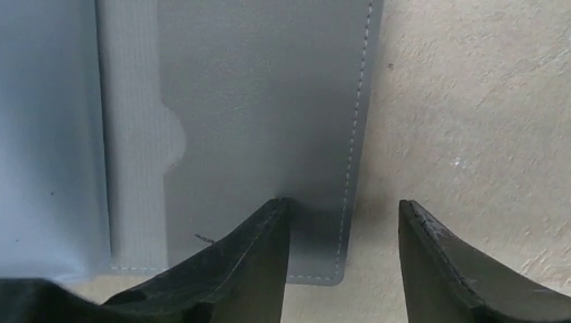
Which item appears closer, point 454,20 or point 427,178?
point 454,20

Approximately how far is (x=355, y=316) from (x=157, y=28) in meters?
0.120

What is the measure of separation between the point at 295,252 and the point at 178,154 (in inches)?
1.99

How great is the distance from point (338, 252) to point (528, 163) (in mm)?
72

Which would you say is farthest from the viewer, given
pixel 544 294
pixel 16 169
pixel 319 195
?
pixel 319 195

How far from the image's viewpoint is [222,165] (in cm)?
15.4

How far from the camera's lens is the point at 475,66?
143mm

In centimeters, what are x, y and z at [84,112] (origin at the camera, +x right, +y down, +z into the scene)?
(-5.5, -1.4, 14.2)

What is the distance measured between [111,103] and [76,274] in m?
0.051

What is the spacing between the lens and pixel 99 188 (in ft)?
0.504

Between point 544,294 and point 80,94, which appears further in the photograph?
point 80,94

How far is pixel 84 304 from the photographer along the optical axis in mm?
40

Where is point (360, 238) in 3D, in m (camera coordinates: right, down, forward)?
(0.026, 0.026, 0.168)

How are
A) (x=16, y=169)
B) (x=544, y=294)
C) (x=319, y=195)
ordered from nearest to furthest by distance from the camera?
(x=544, y=294), (x=16, y=169), (x=319, y=195)

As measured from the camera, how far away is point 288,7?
0.135 metres

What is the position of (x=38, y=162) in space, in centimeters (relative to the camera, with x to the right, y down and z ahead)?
(-6.5, 0.0, 13.8)

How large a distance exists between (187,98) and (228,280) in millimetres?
73

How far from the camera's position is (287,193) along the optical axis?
157mm

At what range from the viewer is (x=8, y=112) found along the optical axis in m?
0.132

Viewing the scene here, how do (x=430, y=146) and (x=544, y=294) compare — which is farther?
(x=430, y=146)

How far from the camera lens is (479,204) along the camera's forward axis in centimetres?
16.2

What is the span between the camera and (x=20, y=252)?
0.478ft

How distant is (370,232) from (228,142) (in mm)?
58
